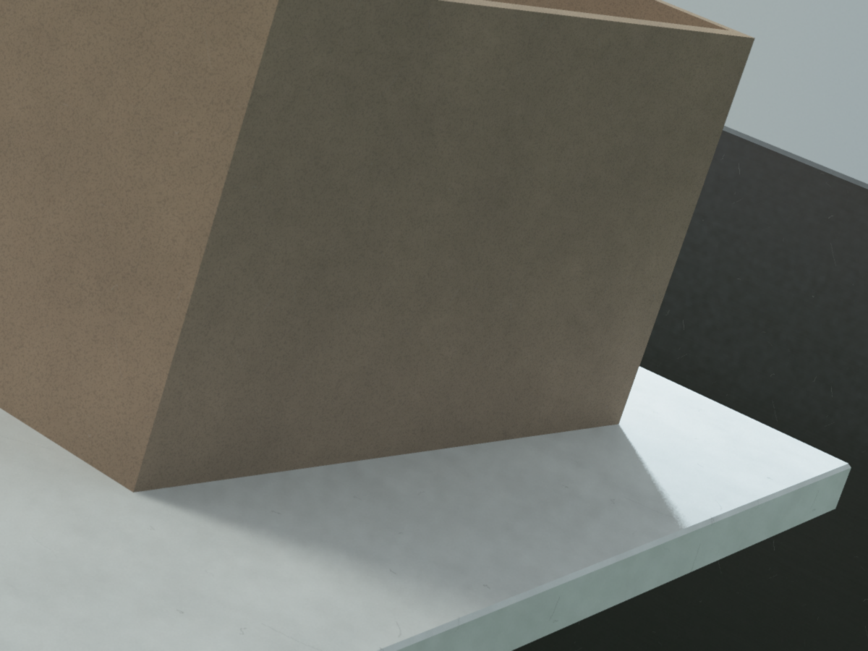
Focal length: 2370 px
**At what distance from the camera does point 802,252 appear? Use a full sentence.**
Looking through the camera, point 802,252 is about 62.5 inches away.

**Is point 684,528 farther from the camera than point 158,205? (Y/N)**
Y

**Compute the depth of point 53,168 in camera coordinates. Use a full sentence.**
Seen from the camera, point 53,168 lies at a depth of 39.1 inches.

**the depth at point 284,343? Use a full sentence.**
The scene depth at point 284,343 is 39.9 inches.

